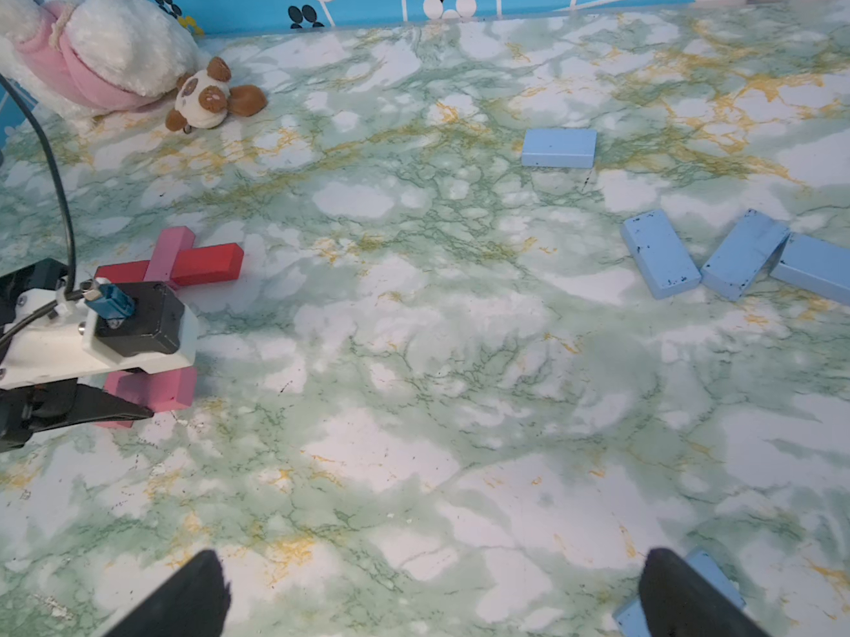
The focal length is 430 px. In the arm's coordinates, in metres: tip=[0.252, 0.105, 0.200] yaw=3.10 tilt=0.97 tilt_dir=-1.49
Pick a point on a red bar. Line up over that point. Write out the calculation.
Red bar: pixel (202, 264)
Spot straight below the gripper: (479, 578)
Offset right in the picture ≈ -0.240 m
Offset up in the picture ≈ 0.234 m
Picture right, in the arm's axes = (cos(yaw), sin(yaw)) = (cos(3.10), sin(3.10)) = (-0.999, 0.042)
Picture up, in the arm's axes = (-sin(yaw), cos(yaw)) = (-0.042, -0.999)
Move = offset right × picture right + offset up × picture up = -0.240 × (-0.999, 0.042) + 0.234 × (-0.042, -0.999) = (0.230, -0.244) m
New position = tip + move = (0.252, 0.105) + (0.230, -0.244) = (0.482, -0.139) m
Length of the move = √(0.230² + (-0.244)²) = 0.335 m
Lined up already (within 0.02 m)? 0.335 ≥ 0.02, so no
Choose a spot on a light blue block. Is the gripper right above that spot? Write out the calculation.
Light blue block: pixel (843, 275)
Spot straight below the gripper: (479, 578)
Offset right in the picture ≈ 0.243 m
Offset up in the picture ≈ 0.163 m
Picture right, in the arm's axes = (cos(yaw), sin(yaw)) = (cos(3.10), sin(3.10)) = (-0.999, 0.042)
Picture up, in the arm's axes = (-sin(yaw), cos(yaw)) = (-0.042, -0.999)
Move = offset right × picture right + offset up × picture up = 0.243 × (-0.999, 0.042) + 0.163 × (-0.042, -0.999) = (-0.250, -0.153) m
New position = tip + move = (0.252, 0.105) + (-0.250, -0.153) = (0.002, -0.048) m
Length of the move = √((-0.250)² + (-0.153)²) = 0.293 m
Lined up (within 0.02 m)? 0.293 ≥ 0.02, so no
